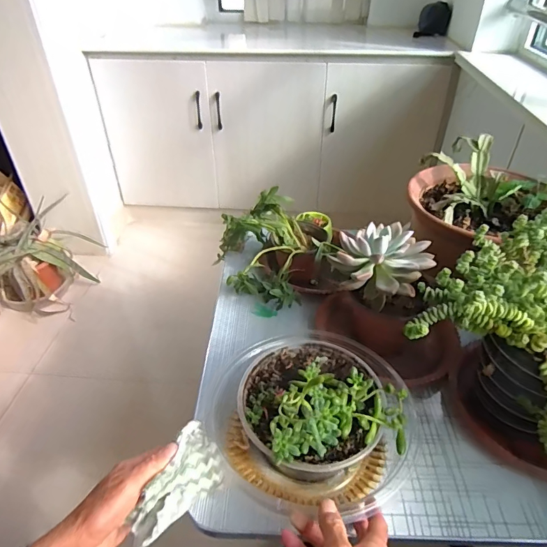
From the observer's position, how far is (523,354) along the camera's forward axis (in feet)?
1.395

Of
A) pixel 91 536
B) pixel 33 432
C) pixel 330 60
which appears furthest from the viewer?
pixel 330 60

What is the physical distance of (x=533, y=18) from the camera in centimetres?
119.8

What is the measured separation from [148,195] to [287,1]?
101.2cm

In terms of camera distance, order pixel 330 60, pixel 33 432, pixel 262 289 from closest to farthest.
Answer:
pixel 262 289
pixel 33 432
pixel 330 60

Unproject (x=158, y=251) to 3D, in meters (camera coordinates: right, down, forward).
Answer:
(-0.494, -0.095, 1.769)

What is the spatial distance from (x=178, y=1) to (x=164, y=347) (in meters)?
1.475

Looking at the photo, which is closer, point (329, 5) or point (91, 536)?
point (91, 536)

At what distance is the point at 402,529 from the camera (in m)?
0.446

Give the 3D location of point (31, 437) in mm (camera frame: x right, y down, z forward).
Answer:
(-633, 429, 1085)

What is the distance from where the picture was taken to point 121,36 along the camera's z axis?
5.065 feet

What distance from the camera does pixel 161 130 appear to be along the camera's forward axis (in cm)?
158.1

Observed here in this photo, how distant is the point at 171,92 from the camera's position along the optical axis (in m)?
1.483

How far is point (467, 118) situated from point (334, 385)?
3.916 ft

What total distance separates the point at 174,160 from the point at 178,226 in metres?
0.289

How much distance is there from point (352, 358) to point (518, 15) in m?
1.284

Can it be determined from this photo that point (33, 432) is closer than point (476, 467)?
No

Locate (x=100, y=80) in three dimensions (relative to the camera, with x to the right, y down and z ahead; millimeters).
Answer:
(-625, -697, 1491)

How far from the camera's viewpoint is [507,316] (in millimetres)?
384

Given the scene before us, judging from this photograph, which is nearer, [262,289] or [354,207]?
[262,289]

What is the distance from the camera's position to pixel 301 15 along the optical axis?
1.788 meters

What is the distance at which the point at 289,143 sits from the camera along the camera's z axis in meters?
1.560

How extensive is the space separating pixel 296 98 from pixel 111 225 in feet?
3.020
